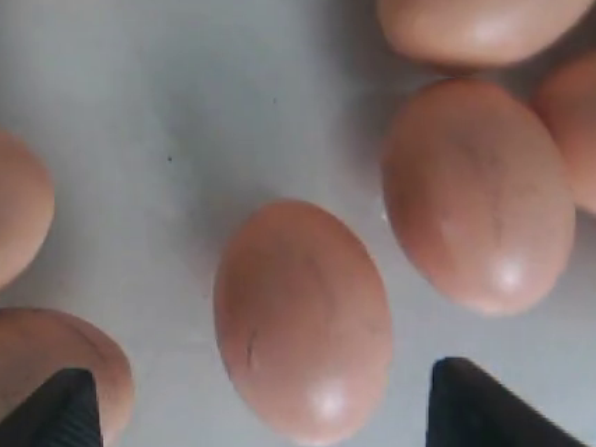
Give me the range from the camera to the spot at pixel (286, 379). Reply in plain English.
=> The spot at pixel (286, 379) is at a depth of 14.8cm.
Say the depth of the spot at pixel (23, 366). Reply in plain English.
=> The camera is separated from the spot at pixel (23, 366) by 13.4cm.
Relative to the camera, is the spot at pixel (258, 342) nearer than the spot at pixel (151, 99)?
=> Yes
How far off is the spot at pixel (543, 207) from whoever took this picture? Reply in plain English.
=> The picture puts the spot at pixel (543, 207) at a depth of 15.7cm.
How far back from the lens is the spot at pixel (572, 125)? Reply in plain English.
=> The picture puts the spot at pixel (572, 125) at a depth of 17.7cm.
